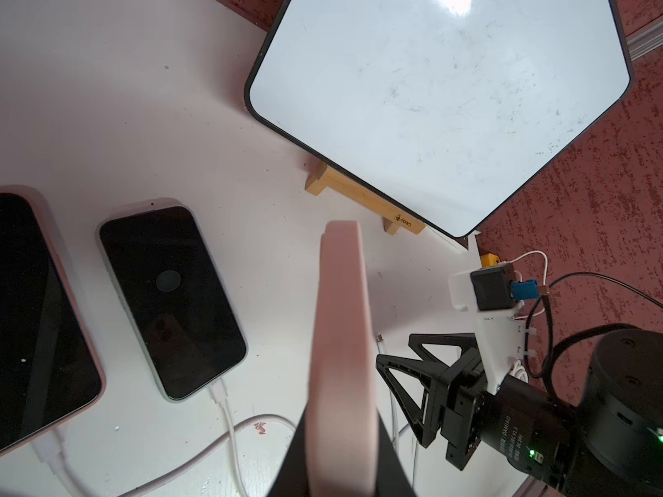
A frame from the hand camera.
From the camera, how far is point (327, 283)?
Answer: 7.1 centimeters
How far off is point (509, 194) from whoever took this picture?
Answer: 44.6 centimeters
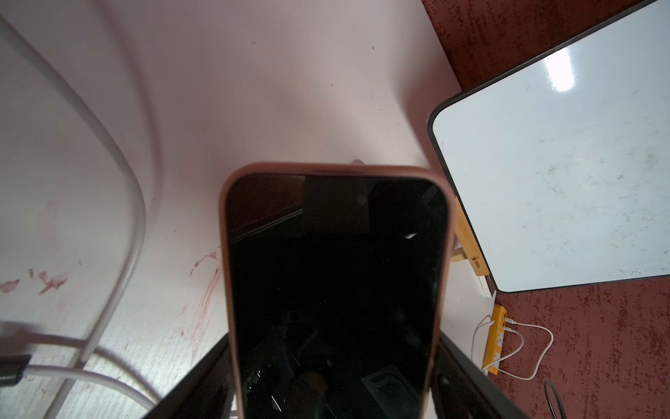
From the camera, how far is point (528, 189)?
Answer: 29.1 centimeters
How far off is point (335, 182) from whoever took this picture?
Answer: 7.2 centimeters
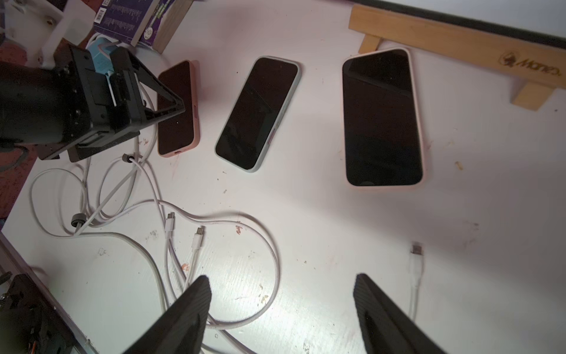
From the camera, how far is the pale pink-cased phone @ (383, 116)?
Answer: 21.6 centimeters
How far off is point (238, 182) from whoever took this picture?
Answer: 26.9 centimeters
